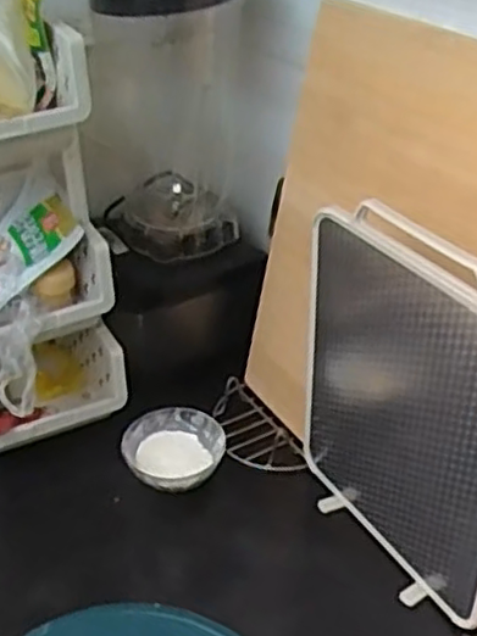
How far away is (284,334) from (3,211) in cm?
42.6

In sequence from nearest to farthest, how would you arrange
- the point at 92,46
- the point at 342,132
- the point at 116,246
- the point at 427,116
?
1. the point at 427,116
2. the point at 342,132
3. the point at 92,46
4. the point at 116,246

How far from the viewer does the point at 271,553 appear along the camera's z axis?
108.0 centimetres

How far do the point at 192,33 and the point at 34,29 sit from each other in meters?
0.305

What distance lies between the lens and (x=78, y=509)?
106.6 cm

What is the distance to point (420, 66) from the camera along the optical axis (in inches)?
30.57

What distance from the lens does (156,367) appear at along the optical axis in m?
1.063

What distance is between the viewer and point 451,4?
0.760 meters

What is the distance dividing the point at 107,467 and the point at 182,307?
0.773ft

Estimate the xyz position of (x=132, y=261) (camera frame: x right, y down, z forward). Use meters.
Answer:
(-0.145, -0.077, 1.102)

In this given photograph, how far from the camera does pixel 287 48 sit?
3.289ft

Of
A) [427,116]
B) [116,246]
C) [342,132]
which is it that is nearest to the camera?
[427,116]

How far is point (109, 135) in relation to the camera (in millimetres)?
1060

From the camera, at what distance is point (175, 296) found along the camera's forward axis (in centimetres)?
111.1

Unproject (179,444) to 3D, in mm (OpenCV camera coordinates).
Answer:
(-73, 157, 1006)

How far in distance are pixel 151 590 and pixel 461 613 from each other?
459mm

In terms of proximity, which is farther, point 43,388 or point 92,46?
point 43,388

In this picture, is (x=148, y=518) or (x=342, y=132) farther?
(x=148, y=518)

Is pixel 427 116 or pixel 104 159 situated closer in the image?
pixel 427 116

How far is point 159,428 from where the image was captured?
1.011 m

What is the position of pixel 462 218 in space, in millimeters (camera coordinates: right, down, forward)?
(205, -91, 753)

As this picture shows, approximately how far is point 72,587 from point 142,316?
38.2 centimetres

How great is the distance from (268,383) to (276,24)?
0.452m
